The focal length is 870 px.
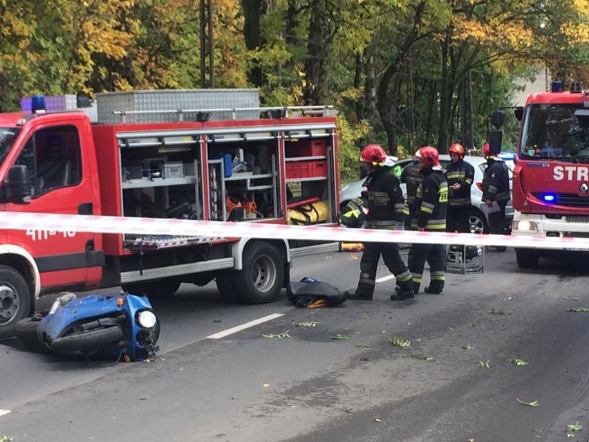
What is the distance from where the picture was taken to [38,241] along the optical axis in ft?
26.3

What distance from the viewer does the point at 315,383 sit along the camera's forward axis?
22.1 ft

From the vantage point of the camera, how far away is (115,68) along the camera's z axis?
20.9 meters

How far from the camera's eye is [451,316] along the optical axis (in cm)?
938

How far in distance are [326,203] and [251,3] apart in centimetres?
1010

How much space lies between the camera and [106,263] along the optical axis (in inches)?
340

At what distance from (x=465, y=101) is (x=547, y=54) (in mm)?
9402

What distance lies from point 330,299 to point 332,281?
2004 mm

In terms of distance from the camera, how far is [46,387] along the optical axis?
667 cm

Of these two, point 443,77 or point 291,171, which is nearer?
point 291,171

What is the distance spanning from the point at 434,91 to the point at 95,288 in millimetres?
32488

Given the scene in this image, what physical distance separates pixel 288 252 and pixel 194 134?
2.00 m

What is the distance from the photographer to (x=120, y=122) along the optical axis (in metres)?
8.69

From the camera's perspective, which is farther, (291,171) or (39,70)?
(39,70)

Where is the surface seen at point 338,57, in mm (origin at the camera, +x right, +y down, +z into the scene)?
(1374, -5107, 27172)

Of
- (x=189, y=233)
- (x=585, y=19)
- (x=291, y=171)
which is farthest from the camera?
(x=585, y=19)

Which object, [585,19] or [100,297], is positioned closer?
[100,297]

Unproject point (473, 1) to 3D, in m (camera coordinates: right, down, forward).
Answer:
(4.90, -5.99, 23.72)

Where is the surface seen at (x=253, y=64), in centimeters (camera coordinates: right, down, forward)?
(-96, -363, 2019)

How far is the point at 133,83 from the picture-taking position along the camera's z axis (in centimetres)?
2067

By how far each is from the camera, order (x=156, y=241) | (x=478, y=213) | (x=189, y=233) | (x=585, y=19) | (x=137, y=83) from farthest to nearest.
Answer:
1. (x=585, y=19)
2. (x=137, y=83)
3. (x=478, y=213)
4. (x=156, y=241)
5. (x=189, y=233)

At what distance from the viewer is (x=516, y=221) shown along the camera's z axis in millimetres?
12328

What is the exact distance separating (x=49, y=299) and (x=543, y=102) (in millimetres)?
7190
